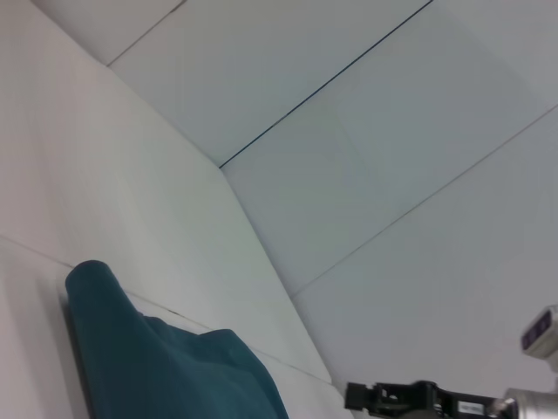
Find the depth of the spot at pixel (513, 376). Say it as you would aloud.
Eighty-three centimetres.

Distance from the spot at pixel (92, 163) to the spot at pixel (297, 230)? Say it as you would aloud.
Fifty-seven centimetres.

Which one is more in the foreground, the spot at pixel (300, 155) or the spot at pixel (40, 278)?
The spot at pixel (40, 278).

